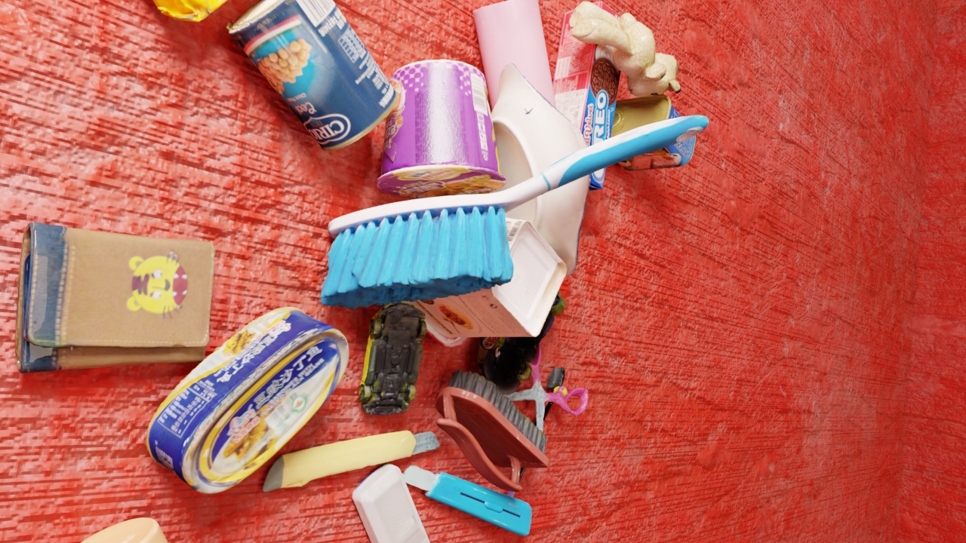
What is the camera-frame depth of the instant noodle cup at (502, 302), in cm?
62.2
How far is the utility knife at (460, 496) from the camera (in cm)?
69.3
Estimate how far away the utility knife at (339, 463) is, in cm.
59.9
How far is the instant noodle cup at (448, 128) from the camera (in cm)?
60.0
